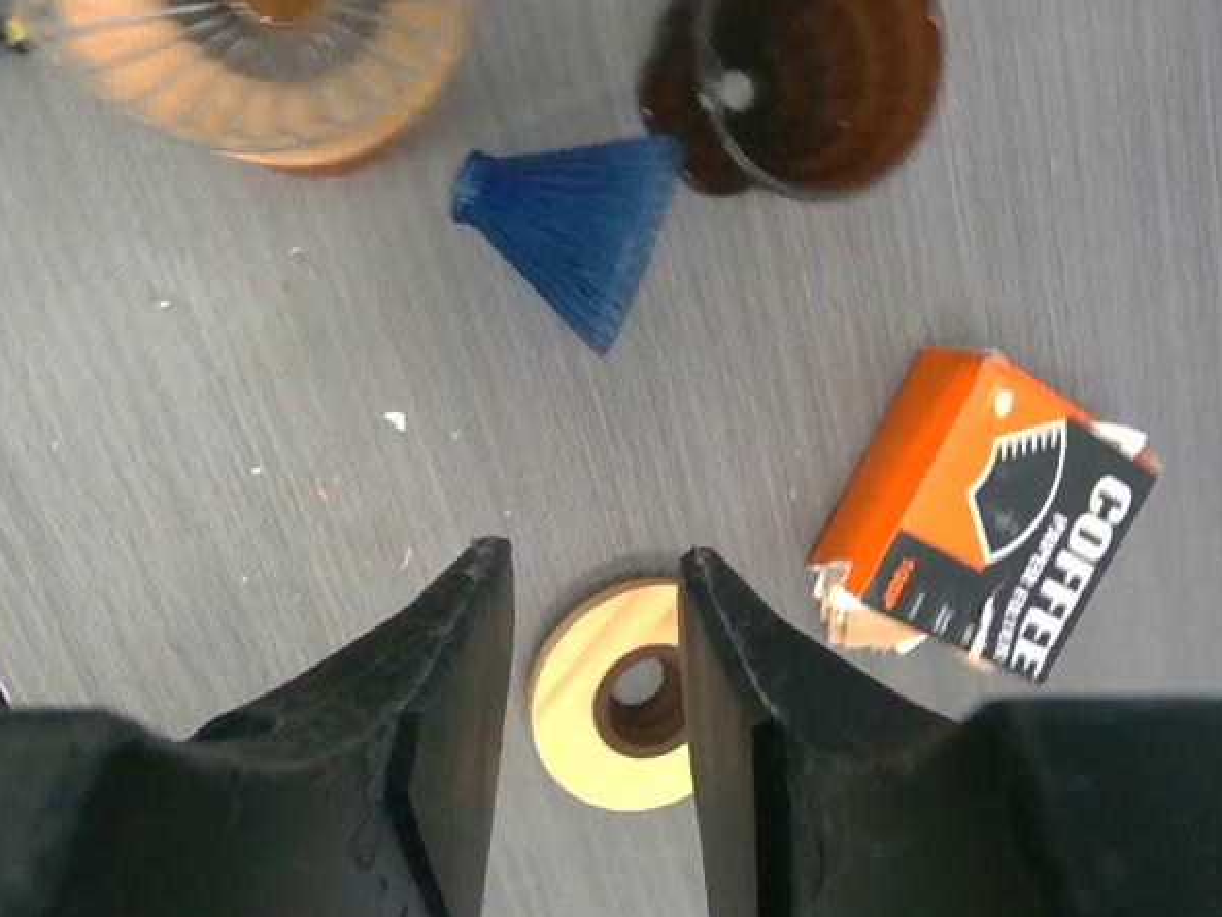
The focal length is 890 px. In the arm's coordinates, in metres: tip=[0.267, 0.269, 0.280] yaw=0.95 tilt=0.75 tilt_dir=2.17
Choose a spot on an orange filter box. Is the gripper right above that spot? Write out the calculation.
Orange filter box: at (990, 505)
Where the gripper would land: (417, 398)
Error right in the picture ~ 0.267 m
Error up in the picture ~ -0.055 m
Picture right, in the arm's axes = (cos(yaw), sin(yaw)) = (cos(0.95), sin(0.95)) = (0.582, 0.813)
Picture up, in the arm's axes = (-sin(yaw), cos(yaw)) = (-0.813, 0.582)
Move = error right * picture right + error up * picture up = 0.267 * (0.582, 0.813) + (-0.055) * (-0.813, 0.582) = (0.200, 0.185) m
Goal = tip + move = (0.267, 0.269) + (0.200, 0.185) = (0.467, 0.454) m
Length of the move = sqrt(0.200**2 + 0.185**2) = 0.272 m
Lined up (within 0.02 m)? 0.272 >= 0.02, so no
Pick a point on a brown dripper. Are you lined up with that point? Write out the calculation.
Brown dripper: at (788, 79)
Where the gripper would land: (417, 398)
Error right in the picture ~ 0.165 m
Error up in the picture ~ 0.141 m
Picture right, in the arm's axes = (cos(yaw), sin(yaw)) = (cos(0.95), sin(0.95)) = (0.582, 0.813)
Picture up, in the arm's axes = (-sin(yaw), cos(yaw)) = (-0.813, 0.582)
Move = error right * picture right + error up * picture up = 0.165 * (0.582, 0.813) + 0.141 * (-0.813, 0.582) = (-0.019, 0.216) m
Goal = tip + move = (0.267, 0.269) + (-0.019, 0.216) = (0.248, 0.485) m
Length of the move = sqrt((-0.019)**2 + 0.216**2) = 0.217 m
Lined up (within 0.02 m)? 0.217 >= 0.02, so no
